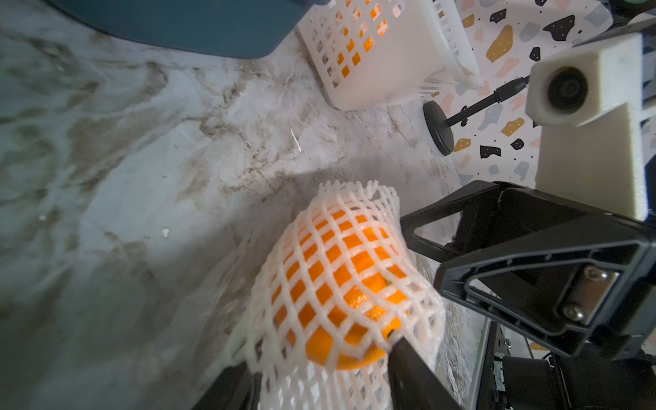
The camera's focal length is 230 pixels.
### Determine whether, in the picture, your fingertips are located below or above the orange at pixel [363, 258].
The fingertips appear below the orange at pixel [363, 258] in the picture.

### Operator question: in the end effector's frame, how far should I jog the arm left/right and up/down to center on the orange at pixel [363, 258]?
Go 1.5 cm right and 3.2 cm up.

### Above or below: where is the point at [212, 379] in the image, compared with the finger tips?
In the image, the point at [212, 379] is below the finger tips.

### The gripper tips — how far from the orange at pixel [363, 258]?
It measures 3.7 cm.

